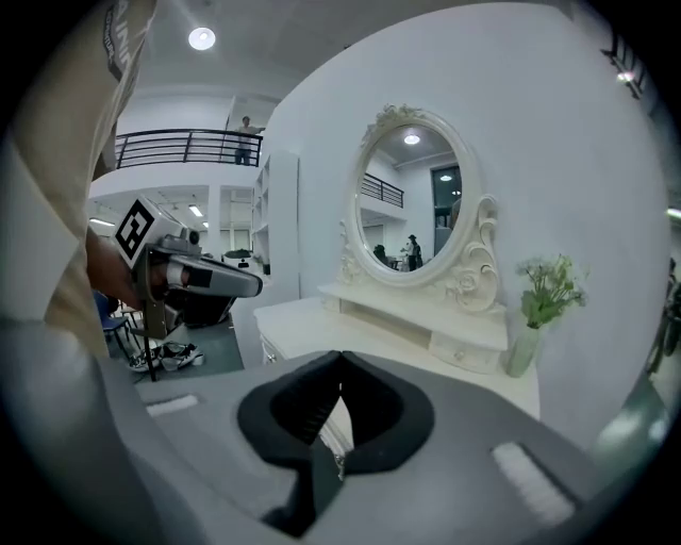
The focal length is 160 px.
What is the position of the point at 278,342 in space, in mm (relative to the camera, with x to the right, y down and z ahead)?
(-201, 222, 460)

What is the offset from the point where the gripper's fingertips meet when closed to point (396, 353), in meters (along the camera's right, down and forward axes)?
(0.155, 0.174, 0.294)

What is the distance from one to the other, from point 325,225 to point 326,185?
25.7 cm

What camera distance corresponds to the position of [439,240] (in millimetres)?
472

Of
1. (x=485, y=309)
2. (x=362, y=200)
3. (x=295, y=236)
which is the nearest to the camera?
(x=485, y=309)

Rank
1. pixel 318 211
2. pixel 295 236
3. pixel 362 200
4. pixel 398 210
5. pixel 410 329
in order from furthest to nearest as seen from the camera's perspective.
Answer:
pixel 295 236
pixel 318 211
pixel 362 200
pixel 398 210
pixel 410 329

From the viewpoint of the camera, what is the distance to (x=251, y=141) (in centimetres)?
270.8

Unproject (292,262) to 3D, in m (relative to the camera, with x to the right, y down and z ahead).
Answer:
(-0.429, -0.076, 1.331)

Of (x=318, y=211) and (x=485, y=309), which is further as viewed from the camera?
(x=318, y=211)

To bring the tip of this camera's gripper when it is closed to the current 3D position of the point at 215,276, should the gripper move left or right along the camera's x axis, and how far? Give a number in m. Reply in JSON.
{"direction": "left", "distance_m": 0.126}

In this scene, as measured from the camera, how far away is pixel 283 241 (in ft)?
4.161

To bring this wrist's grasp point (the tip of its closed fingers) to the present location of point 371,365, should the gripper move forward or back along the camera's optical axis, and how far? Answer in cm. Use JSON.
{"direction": "back", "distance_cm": 2.2}

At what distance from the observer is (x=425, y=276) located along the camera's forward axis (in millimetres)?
481

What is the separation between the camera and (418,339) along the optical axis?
46.0cm

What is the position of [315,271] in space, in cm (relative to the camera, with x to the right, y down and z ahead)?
(-19.7, 0.5, 115.9)

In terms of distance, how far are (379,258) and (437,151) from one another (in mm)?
464

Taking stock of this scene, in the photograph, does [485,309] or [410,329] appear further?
[410,329]

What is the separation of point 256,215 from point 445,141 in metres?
1.831

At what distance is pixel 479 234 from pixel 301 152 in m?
1.459

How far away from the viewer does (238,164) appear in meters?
2.770

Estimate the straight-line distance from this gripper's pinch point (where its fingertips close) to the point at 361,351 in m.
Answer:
0.362

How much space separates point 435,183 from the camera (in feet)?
1.500

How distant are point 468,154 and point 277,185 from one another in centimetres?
128.9

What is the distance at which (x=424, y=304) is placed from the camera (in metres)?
0.501

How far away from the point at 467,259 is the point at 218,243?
3.385m

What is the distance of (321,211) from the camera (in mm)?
1025

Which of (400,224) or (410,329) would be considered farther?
(400,224)
